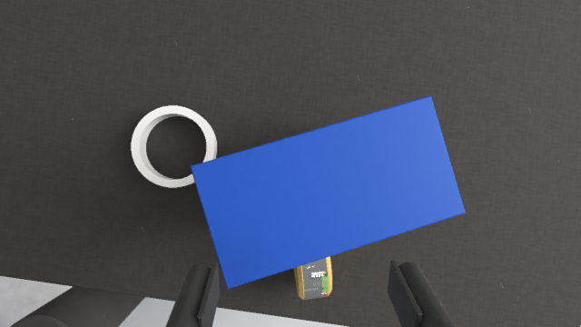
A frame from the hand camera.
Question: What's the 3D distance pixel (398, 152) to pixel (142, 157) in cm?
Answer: 31 centimetres.

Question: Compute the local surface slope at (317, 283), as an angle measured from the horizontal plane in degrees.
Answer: 24 deg.

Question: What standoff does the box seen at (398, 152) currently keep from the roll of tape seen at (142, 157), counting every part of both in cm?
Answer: 2 centimetres.

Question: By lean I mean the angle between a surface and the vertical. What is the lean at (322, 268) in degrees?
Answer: 89 deg.

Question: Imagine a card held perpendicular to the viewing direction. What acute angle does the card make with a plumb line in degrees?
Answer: 86 deg.

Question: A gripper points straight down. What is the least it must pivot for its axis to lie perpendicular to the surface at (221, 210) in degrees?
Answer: 0 deg.

